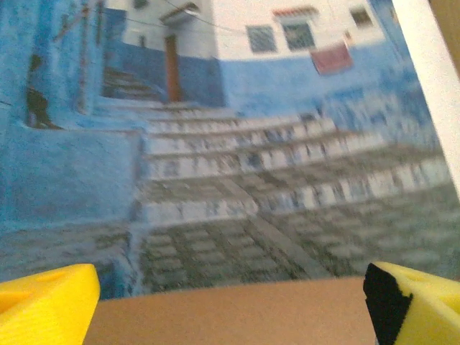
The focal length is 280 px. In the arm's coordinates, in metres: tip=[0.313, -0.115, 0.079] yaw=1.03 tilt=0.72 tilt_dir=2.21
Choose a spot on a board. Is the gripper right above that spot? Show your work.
Board: pixel (237, 316)
Going straight down, the gripper lands at: (193, 260)
Error right in the picture ~ 0.026 m
Error up in the picture ~ -0.031 m
Picture right, in the arm's axes = (cos(yaw), sin(yaw)) = (cos(1.03), sin(1.03)) = (0.515, 0.857)
Picture up, in the arm's axes = (-sin(yaw), cos(yaw)) = (-0.857, 0.515)
Move = error right * picture right + error up * picture up = 0.026 * (0.515, 0.857) + (-0.031) * (-0.857, 0.515) = (0.040, 0.006) m
Target = tip + move = (0.313, -0.115) + (0.040, 0.006) = (0.353, -0.109) m
Length of the move = sqrt(0.040**2 + 0.006**2) = 0.040 m
Lined up (within 0.02 m)? 0.040 >= 0.02, so no
